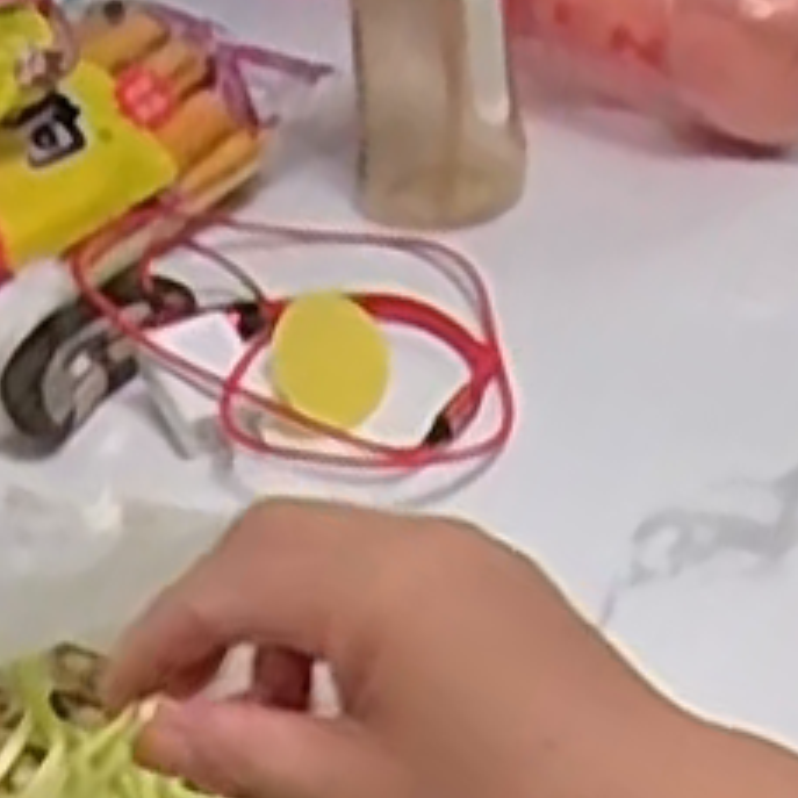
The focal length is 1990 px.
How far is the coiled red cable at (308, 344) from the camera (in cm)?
78.4
